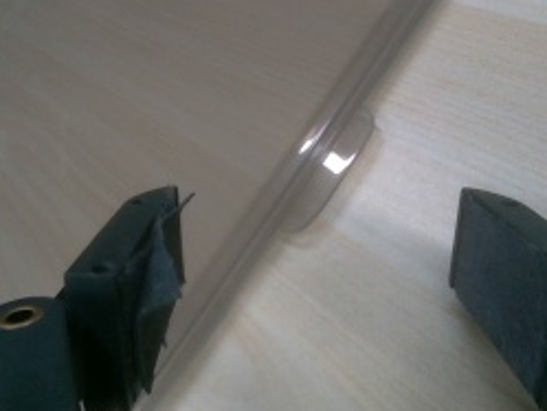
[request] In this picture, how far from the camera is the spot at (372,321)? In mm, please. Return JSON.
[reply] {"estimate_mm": 127}
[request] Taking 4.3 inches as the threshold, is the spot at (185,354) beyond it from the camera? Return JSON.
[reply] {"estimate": true}
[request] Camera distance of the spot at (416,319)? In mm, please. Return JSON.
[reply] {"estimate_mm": 123}
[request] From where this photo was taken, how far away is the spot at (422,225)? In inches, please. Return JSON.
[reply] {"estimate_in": 5.2}
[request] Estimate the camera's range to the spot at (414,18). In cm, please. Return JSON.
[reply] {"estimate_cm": 15.8}
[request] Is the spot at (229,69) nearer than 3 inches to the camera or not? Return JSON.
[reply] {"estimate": false}
